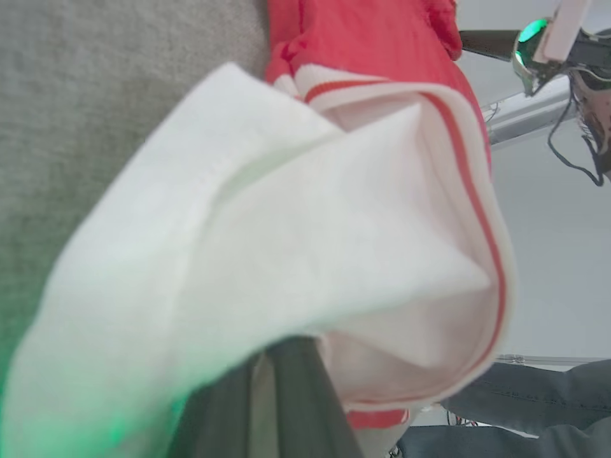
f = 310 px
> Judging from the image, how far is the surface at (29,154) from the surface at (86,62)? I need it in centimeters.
~2.3 cm.
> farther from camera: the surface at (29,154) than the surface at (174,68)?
No.
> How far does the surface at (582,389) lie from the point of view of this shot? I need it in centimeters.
~76.0 cm.
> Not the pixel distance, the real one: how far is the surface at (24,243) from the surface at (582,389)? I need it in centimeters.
~104.7 cm.
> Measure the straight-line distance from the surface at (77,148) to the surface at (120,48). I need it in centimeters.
~2.5 cm.
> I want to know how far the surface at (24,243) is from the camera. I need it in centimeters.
~5.3 cm.
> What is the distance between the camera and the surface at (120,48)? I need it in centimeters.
~6.3 cm.
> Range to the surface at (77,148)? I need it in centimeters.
~6.0 cm.
